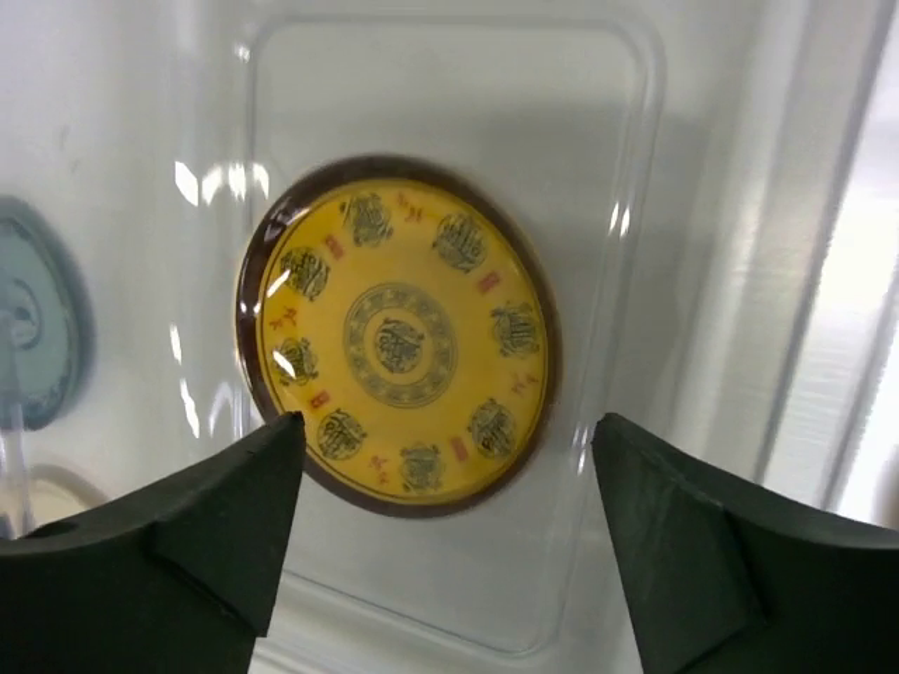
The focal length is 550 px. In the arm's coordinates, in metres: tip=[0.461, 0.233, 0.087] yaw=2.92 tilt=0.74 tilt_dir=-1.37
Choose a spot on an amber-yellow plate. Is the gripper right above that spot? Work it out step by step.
Amber-yellow plate: pixel (398, 319)
Going straight down, the gripper lands at: (524, 359)
Error right in the picture ≈ -0.055 m
Error up in the picture ≈ 0.014 m
Picture right, in the arm's axes = (cos(yaw), sin(yaw)) = (cos(2.92), sin(2.92)) = (-0.976, 0.220)
Picture up, in the arm's axes = (-sin(yaw), cos(yaw)) = (-0.220, -0.976)
Move = error right × picture right + error up × picture up = -0.055 × (-0.976, 0.220) + 0.014 × (-0.220, -0.976) = (0.051, -0.026) m
New position = tip + move = (0.461, 0.233) + (0.051, -0.026) = (0.512, 0.207) m
Length of the move = √(0.051² + (-0.026)²) = 0.057 m
Lined up (within 0.02 m)? 0.057 ≥ 0.02, so no
